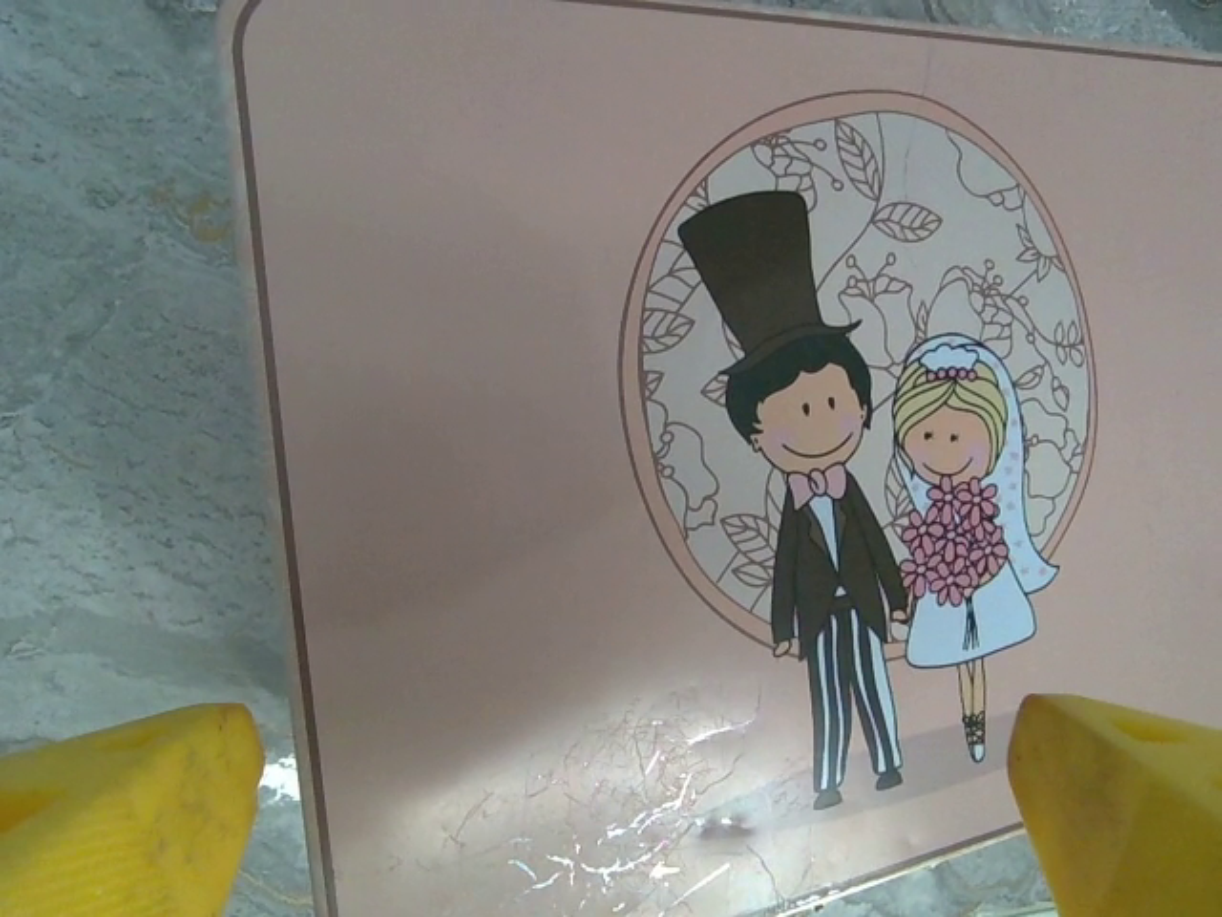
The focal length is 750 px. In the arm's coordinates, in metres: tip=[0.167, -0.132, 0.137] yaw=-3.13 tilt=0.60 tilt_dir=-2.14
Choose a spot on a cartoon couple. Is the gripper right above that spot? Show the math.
Cartoon couple: at (799, 402)
Where the gripper would land: (551, 670)
Offset right in the image ≈ 0.050 m
Offset up in the image ≈ 0.049 m
Image right, in the arm's axes = (cos(yaw), sin(yaw)) = (cos(-3.13), sin(-3.13)) = (-1.000, -0.012)
Image up, in the arm's axes = (-sin(yaw), cos(yaw)) = (0.012, -1.000)
Move = offset right × image right + offset up × image up = 0.050 × (-1.000, -0.012) + 0.049 × (0.012, -1.000) = (-0.049, -0.050) m
New position = tip + move = (0.167, -0.132) + (-0.049, -0.050) = (0.118, -0.182) m
Distance to move = √((-0.049)² + (-0.050)²) = 0.070 m
Lined up (within 0.02 m)? 0.070 ≥ 0.02, so no
